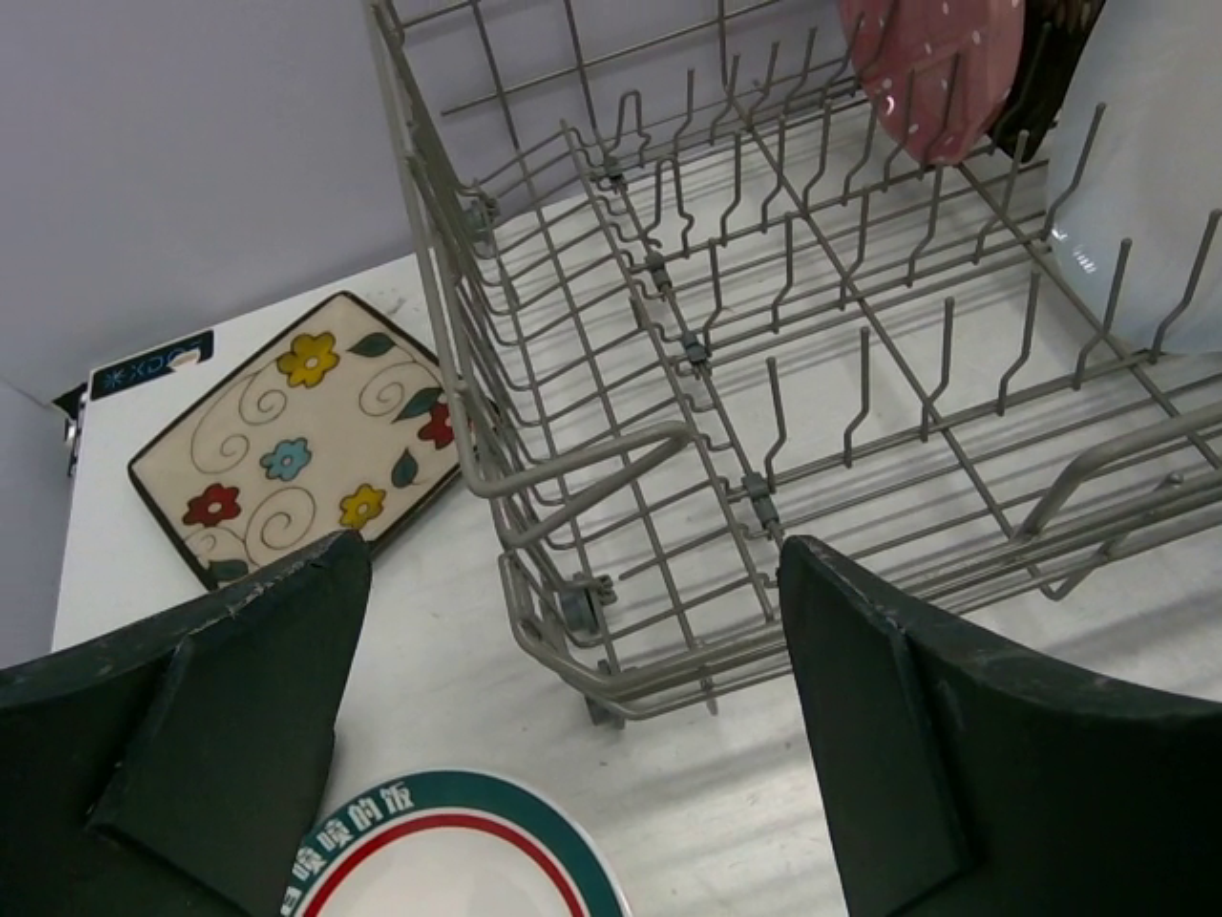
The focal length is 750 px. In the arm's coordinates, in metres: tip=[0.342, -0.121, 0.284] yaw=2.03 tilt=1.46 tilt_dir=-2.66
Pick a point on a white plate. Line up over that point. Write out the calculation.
White plate: at (434, 841)
Where the gripper would land: (683, 792)
Error right in the picture: about -0.128 m
Error up in the picture: about -0.022 m
Picture right, in the arm's axes = (cos(yaw), sin(yaw)) = (cos(2.03), sin(2.03)) = (-0.443, 0.896)
Picture up, in the arm's axes = (-sin(yaw), cos(yaw)) = (-0.896, -0.443)
Move = error right * picture right + error up * picture up = -0.128 * (-0.443, 0.896) + (-0.022) * (-0.896, -0.443) = (0.076, -0.105) m
Goal = tip + move = (0.342, -0.121) + (0.076, -0.105) = (0.418, -0.226) m
Distance to move = sqrt(0.076^2 + (-0.105)^2) = 0.130 m
Lined up before the move (within 0.02 m)? 0.130 >= 0.02, so no
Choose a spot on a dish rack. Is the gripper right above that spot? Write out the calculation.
Dish rack: at (745, 329)
Where the gripper would land: (683, 792)
Error right in the picture: about 0.058 m
Error up in the picture: about 0.282 m
Picture right, in the arm's axes = (cos(yaw), sin(yaw)) = (cos(2.03), sin(2.03)) = (-0.443, 0.896)
Picture up, in the arm's axes = (-sin(yaw), cos(yaw)) = (-0.896, -0.443)
Move = error right * picture right + error up * picture up = 0.058 * (-0.443, 0.896) + 0.282 * (-0.896, -0.443) = (-0.278, -0.073) m
Goal = tip + move = (0.342, -0.121) + (-0.278, -0.073) = (0.064, -0.194) m
Distance to move = sqrt((-0.278)^2 + (-0.073)^2) = 0.287 m
Lined up (within 0.02 m)? 0.287 >= 0.02, so no
